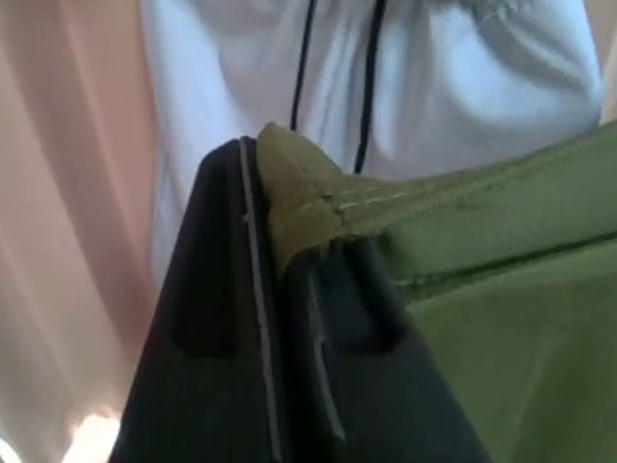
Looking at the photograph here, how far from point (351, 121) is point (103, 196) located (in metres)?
0.41

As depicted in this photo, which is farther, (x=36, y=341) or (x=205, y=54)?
(x=36, y=341)

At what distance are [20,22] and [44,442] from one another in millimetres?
692

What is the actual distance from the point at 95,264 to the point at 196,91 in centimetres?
39.6

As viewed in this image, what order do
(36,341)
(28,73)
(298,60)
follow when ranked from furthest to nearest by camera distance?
(36,341) > (28,73) > (298,60)

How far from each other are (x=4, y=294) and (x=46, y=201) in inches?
5.77

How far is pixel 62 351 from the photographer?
88.1 centimetres

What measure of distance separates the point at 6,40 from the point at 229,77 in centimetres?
24.4

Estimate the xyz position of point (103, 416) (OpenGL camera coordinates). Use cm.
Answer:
(-34.4, -30.9, -104.0)

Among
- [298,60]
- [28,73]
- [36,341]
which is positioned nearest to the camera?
[298,60]

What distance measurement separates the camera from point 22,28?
562mm

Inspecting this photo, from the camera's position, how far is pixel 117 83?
0.66 meters

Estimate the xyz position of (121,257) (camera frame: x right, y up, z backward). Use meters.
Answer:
(-0.250, -0.034, -0.821)

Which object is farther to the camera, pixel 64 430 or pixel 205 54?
pixel 64 430

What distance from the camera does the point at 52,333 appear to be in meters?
0.85

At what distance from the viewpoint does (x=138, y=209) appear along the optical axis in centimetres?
78.7

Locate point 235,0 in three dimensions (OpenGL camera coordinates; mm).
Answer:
(-52, 163, -436)

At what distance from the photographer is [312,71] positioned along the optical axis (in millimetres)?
440

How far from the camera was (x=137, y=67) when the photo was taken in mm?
660

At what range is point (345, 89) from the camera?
0.43 m

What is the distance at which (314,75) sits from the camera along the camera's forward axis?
0.44m

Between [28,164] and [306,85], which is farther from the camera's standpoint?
[28,164]

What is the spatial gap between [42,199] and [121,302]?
8.99 inches
